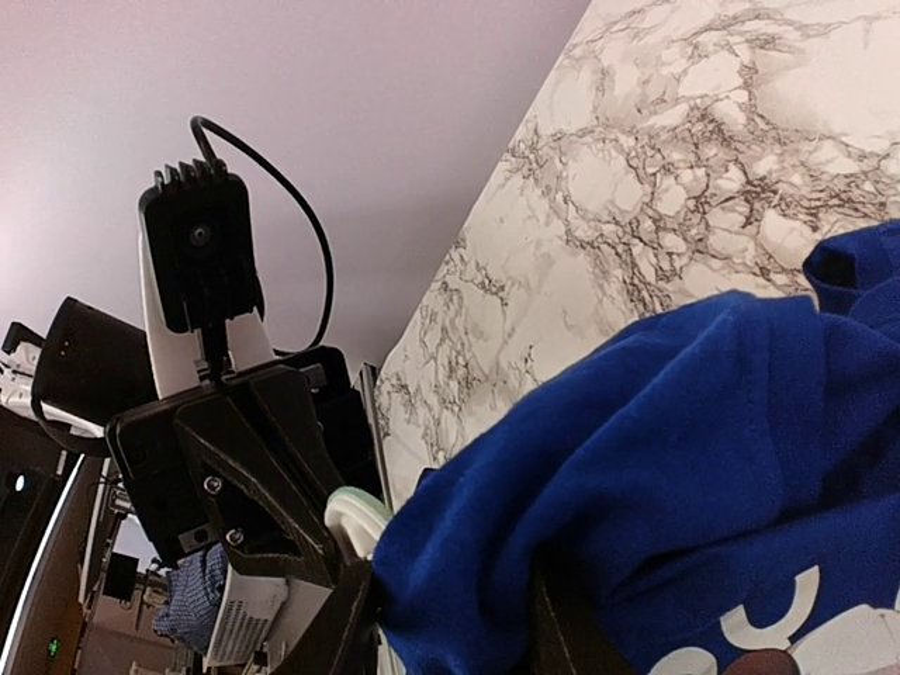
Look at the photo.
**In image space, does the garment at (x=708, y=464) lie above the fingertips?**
Yes

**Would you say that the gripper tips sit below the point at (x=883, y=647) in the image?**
No

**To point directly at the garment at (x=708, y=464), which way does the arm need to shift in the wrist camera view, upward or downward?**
Up

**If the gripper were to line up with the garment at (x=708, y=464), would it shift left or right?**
Right

